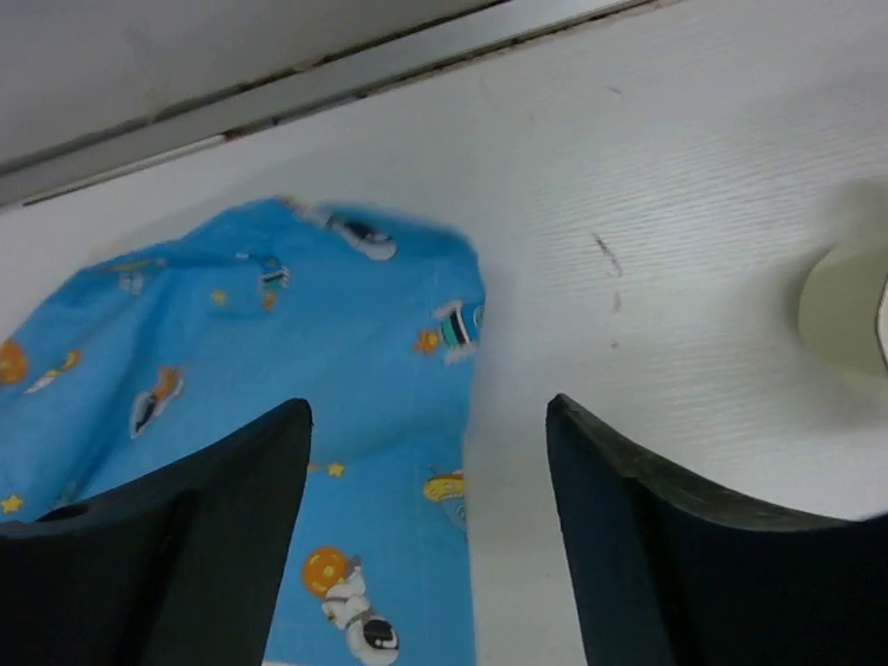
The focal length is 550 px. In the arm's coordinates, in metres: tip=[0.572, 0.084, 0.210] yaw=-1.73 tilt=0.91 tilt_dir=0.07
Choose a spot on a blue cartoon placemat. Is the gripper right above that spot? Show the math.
Blue cartoon placemat: pixel (347, 308)
Going straight down, the gripper lands at: (525, 370)
Error right in the image ≈ -0.110 m
Error up in the image ≈ 0.039 m
Image right, in the arm's axes = (cos(yaw), sin(yaw)) = (cos(-1.73), sin(-1.73)) = (-0.159, -0.987)
Image up, in the arm's axes = (-sin(yaw), cos(yaw)) = (0.987, -0.159)
Move = error right · image right + error up · image up = -0.110 · (-0.159, -0.987) + 0.039 · (0.987, -0.159) = (0.056, 0.102) m
New position = tip + move = (0.572, 0.084) + (0.056, 0.102) = (0.628, 0.186) m
Distance to move = √(0.056² + 0.102²) = 0.116 m
Lined up (within 0.02 m)? 0.116 ≥ 0.02, so no
